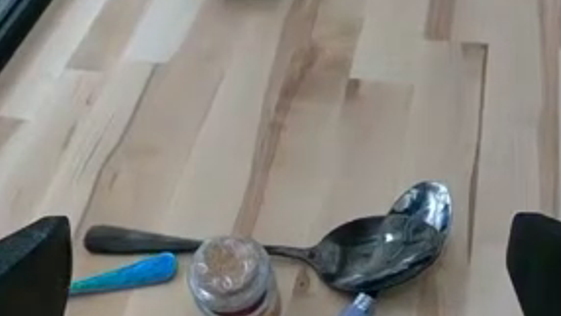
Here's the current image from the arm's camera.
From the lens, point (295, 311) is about 0.34 m away.
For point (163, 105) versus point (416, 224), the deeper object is point (163, 105).
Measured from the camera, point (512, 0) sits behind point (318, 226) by 0.09 m.
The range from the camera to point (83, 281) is 0.36 m.
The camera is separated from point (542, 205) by 0.36 m.
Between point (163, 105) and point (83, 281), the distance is 0.14 m.
